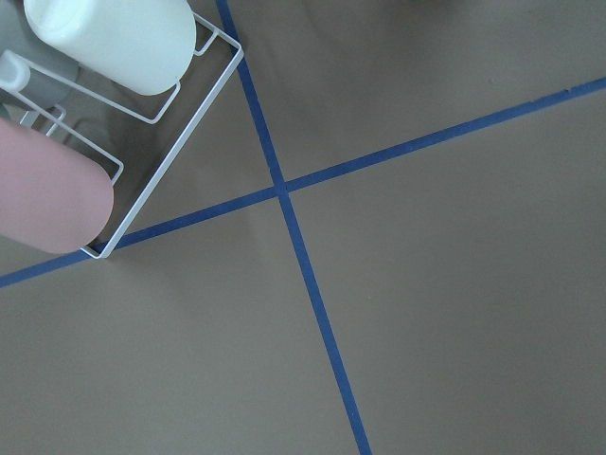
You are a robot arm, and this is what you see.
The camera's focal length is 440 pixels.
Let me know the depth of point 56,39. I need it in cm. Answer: about 24.0 centimeters
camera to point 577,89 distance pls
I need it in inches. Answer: about 15.1 inches
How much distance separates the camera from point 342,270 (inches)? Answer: about 15.3 inches
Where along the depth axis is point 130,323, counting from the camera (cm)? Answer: about 39.4 centimeters
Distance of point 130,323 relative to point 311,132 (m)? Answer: about 0.235 meters
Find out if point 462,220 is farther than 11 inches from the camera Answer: yes
